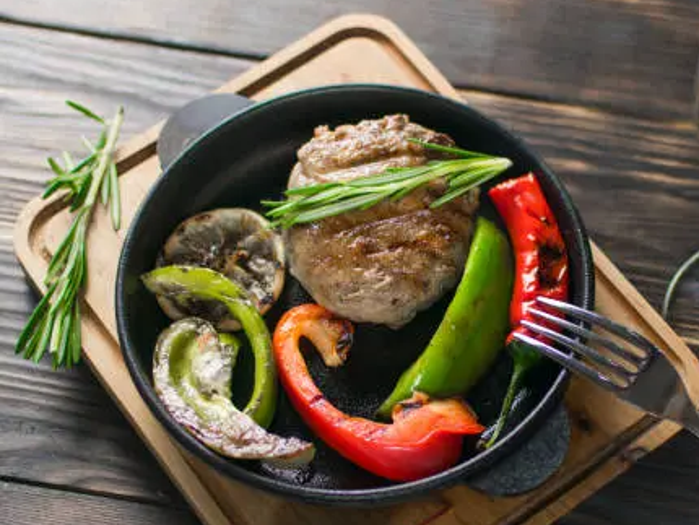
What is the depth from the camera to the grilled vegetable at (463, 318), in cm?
75.9
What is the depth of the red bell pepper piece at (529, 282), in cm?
77.0
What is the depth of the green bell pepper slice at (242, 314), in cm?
76.1
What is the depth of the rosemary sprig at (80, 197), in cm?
80.2
